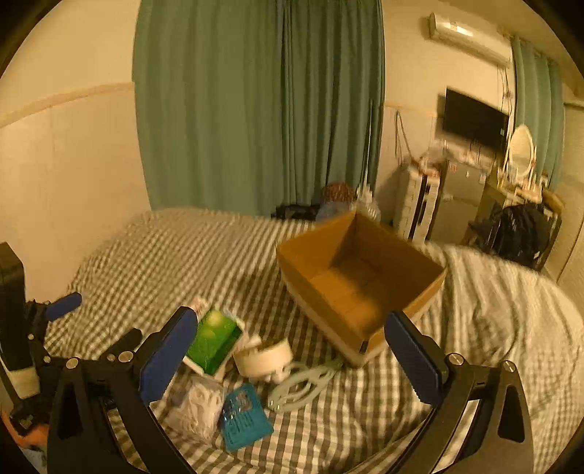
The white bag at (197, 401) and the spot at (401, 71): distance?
229 centimeters

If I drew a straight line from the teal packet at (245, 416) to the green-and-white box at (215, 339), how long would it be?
11 centimeters

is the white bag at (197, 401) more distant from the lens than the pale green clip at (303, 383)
no

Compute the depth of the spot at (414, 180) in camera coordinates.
141 centimeters

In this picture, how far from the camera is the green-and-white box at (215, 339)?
25 centimeters

